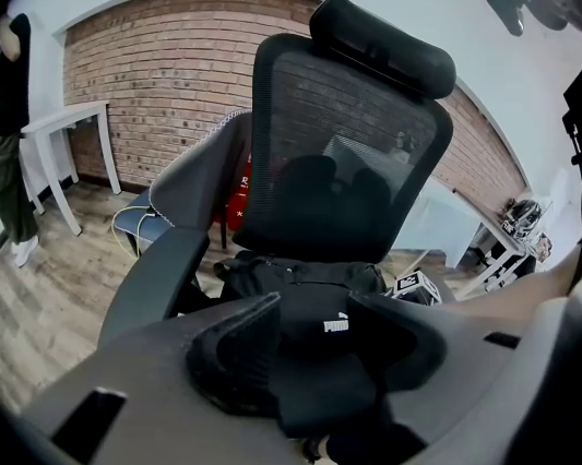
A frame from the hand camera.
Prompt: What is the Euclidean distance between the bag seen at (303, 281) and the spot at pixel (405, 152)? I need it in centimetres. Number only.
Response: 41.5

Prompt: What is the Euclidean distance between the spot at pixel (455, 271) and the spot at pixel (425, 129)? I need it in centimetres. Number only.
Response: 200.5

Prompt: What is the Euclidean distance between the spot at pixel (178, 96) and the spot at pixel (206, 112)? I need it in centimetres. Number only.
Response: 21.2

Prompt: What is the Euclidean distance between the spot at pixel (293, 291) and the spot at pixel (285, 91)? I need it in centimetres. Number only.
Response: 43.7

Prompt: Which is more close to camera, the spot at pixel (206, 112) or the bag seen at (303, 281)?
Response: bag seen at (303, 281)

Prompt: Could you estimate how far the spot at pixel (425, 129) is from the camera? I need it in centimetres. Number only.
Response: 28.1

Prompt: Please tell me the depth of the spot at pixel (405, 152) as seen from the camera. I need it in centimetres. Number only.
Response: 32.1

